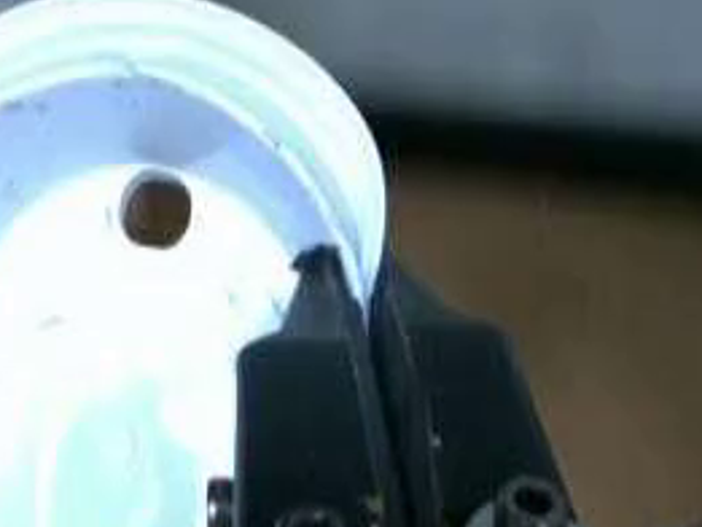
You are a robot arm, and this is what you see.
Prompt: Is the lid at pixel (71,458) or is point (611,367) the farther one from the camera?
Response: Point (611,367)

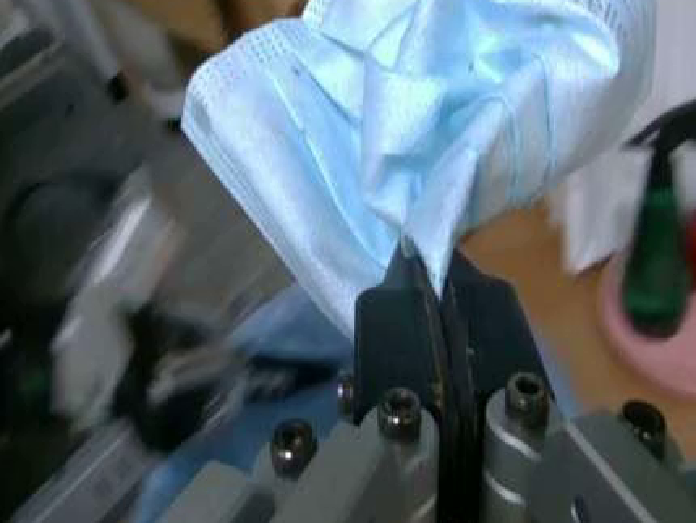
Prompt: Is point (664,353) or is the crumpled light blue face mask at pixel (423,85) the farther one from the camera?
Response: Point (664,353)

